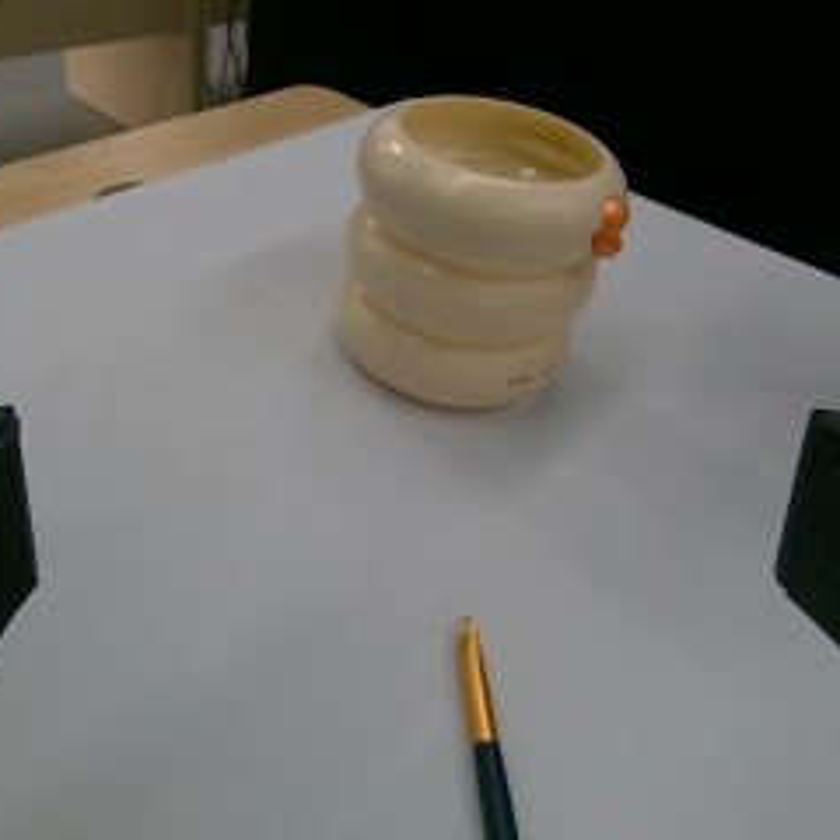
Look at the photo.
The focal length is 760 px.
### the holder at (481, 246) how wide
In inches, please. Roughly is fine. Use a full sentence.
The real-world width of the holder at (481, 246) is close to 4 in.

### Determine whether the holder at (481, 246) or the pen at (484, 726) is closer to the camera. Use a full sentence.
Comparing the holder at (481, 246) and the pen at (484, 726), the smaller distance from the camera belongs to the pen.

